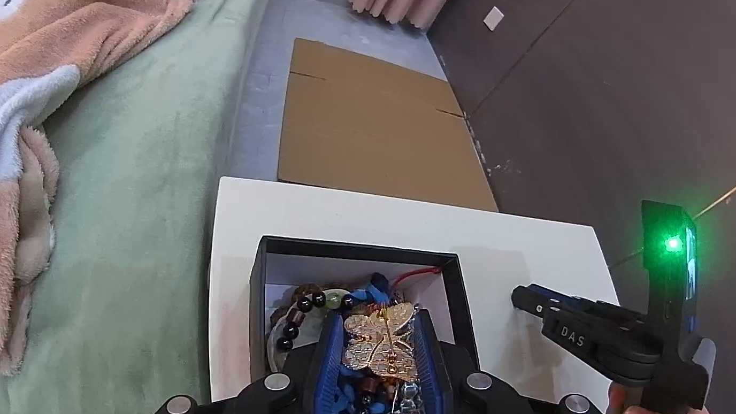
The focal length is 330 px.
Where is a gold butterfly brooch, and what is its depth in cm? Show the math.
Location: (380, 337)
Endpoints: (377, 309), (380, 376)
Size in pixels = √((380 - 377)² + (376 - 309)²) = 67 px
Real size ≈ 2.8 cm
Depth = focal length · real size / size in pixels = 330 · 2.8 / 67 = 13.8 cm
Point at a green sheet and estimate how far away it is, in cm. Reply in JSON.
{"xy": [139, 142], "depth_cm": 19.0}
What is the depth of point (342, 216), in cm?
23.1
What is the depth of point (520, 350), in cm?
24.6
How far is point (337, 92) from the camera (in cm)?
99.8
